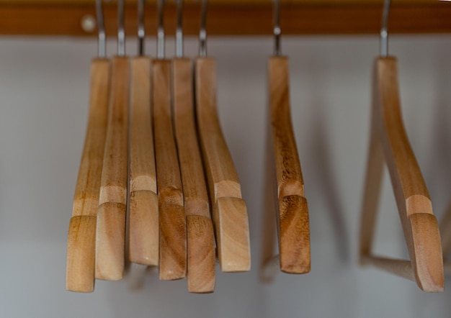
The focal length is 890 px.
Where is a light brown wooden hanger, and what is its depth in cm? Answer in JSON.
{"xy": [89, 185], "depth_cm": 54.4}
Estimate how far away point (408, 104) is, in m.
0.80
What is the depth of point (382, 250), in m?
0.79
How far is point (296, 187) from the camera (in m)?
0.54
